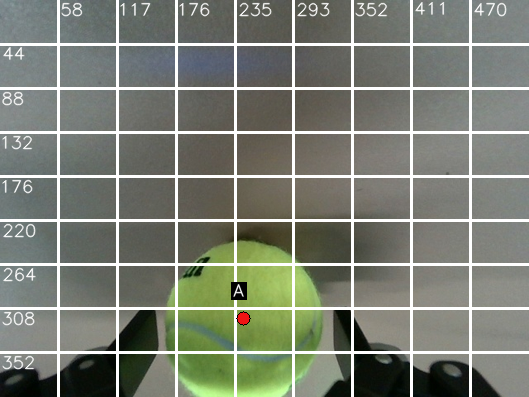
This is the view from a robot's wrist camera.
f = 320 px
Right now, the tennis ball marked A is 0.054 metres from the gripper tips.
